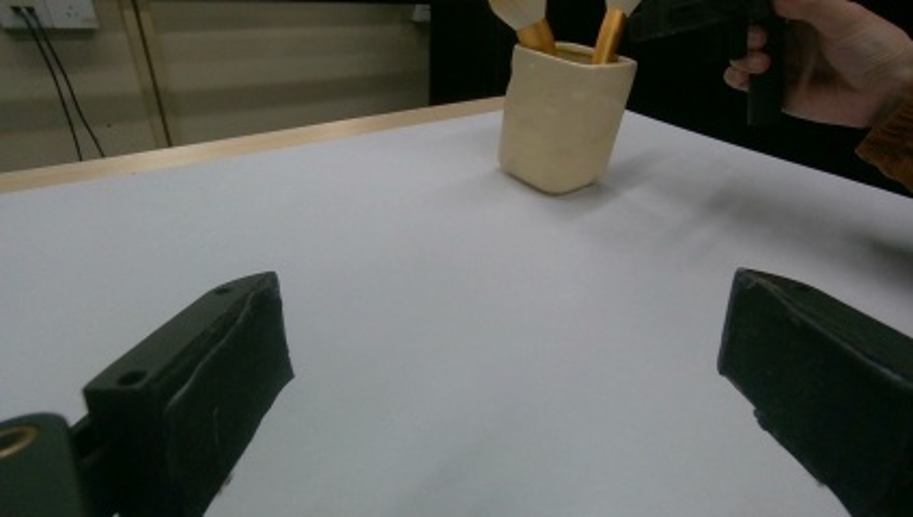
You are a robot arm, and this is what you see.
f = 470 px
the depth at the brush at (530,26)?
roughly 36.2cm

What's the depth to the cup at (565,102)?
roughly 35.5cm

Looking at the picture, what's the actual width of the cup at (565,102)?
roughly 9.9cm

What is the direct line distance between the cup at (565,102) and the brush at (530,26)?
roughly 6.7cm

